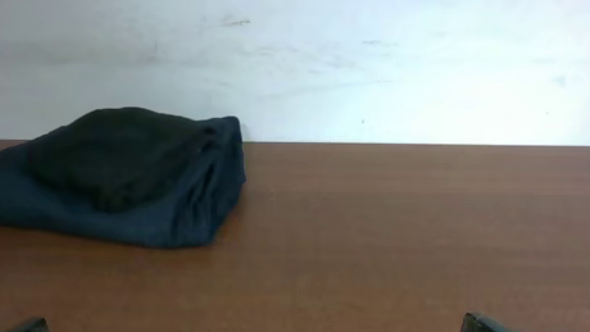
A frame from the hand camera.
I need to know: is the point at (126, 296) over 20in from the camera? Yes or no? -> no
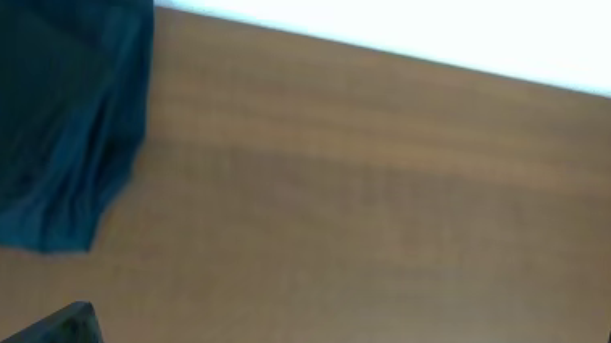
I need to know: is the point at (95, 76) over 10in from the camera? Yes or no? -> yes
